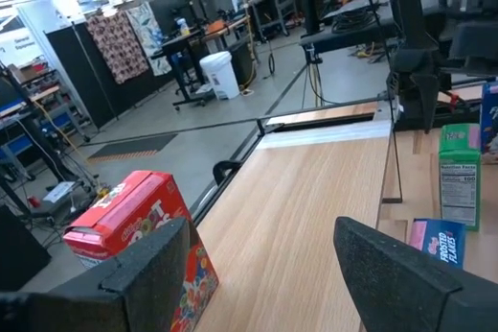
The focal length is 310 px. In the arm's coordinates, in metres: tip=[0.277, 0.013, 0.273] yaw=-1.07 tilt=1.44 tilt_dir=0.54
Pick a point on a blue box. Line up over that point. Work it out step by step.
Blue box: pixel (437, 234)
Spot straight below the gripper: below the picture
Error right in the picture ≈ 0.128 m
Error up in the picture ≈ 0.128 m
Picture right, in the arm's axes = (cos(yaw), sin(yaw)) = (cos(-1.07), sin(-1.07)) = (0.480, -0.877)
Picture up, in the arm's axes = (-sin(yaw), cos(yaw)) = (0.877, 0.480)
Move = error right × picture right + error up × picture up = 0.128 × (0.480, -0.877) + 0.128 × (0.877, 0.480) = (0.174, -0.051) m
New position = tip + move = (0.277, 0.013) + (0.174, -0.051) = (0.451, -0.038) m
Distance to move = √(0.174² + (-0.051)²) = 0.181 m
Lined up already (within 0.02 m)? 0.181 ≥ 0.02, so no
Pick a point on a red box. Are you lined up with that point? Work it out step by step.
Red box: pixel (143, 202)
Spot straight below the gripper: below the picture
Error right in the picture ≈ -0.081 m
Error up in the picture ≈ 0.085 m
Picture right, in the arm's axes = (cos(yaw), sin(yaw)) = (cos(-1.07), sin(-1.07)) = (0.480, -0.877)
Picture up, in the arm's axes = (-sin(yaw), cos(yaw)) = (0.877, 0.480)
Move = error right × picture right + error up × picture up = -0.081 × (0.480, -0.877) + 0.085 × (0.877, 0.480) = (0.036, 0.112) m
New position = tip + move = (0.277, 0.013) + (0.036, 0.112) = (0.313, 0.125) m
Distance to move = √(0.036² + 0.112²) = 0.118 m
Lined up (within 0.02 m)? 0.118 ≥ 0.02, so no
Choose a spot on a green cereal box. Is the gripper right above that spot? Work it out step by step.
Green cereal box: pixel (460, 134)
Spot straight below the gripper: below the picture
Error right in the picture ≈ 0.237 m
Error up in the picture ≈ 0.274 m
Picture right, in the arm's axes = (cos(yaw), sin(yaw)) = (cos(-1.07), sin(-1.07)) = (0.480, -0.877)
Picture up, in the arm's axes = (-sin(yaw), cos(yaw)) = (0.877, 0.480)
Move = error right × picture right + error up × picture up = 0.237 × (0.480, -0.877) + 0.274 × (0.877, 0.480) = (0.354, -0.076) m
New position = tip + move = (0.277, 0.013) + (0.354, -0.076) = (0.631, -0.063) m
Distance to move = √(0.354² + (-0.076)²) = 0.362 m
Lined up (within 0.02 m)? 0.362 ≥ 0.02, so no
